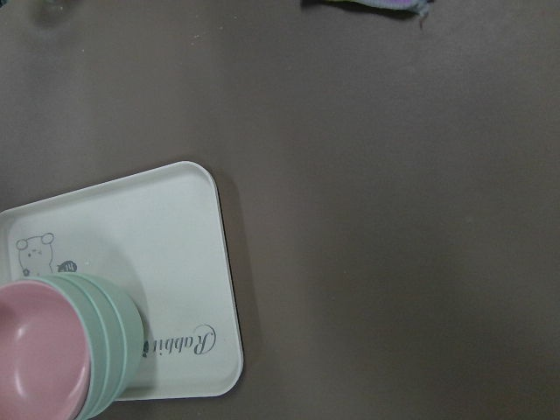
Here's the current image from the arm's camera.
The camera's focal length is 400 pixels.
> Estimate how far the surface at (479, 362) lies from the surface at (480, 307) in the physical scene.
(A) 0.026 m
(B) 0.042 m
(B)
> please estimate depth for the surface at (71, 230)
(A) 0.863 m
(B) 1.663 m
(C) 0.448 m
(C)
> So how far away from us is the surface at (480, 307) in this picture?
(A) 0.108 m
(B) 0.153 m
(C) 0.309 m
(D) 0.218 m
(C)
> Let me know the depth of the surface at (213, 387).
(A) 1.135 m
(B) 0.655 m
(C) 0.377 m
(D) 1.968 m
(C)
